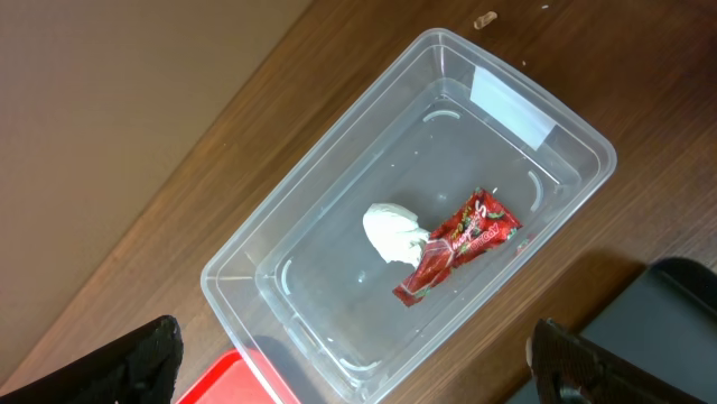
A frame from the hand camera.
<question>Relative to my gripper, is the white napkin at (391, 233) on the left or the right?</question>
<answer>right</answer>
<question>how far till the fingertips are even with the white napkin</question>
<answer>234mm</answer>
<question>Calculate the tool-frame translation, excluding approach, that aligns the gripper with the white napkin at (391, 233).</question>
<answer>33mm right, 103mm down</answer>
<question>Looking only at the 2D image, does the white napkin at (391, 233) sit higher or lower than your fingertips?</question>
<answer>higher</answer>
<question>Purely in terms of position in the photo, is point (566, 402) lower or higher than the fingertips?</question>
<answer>lower</answer>
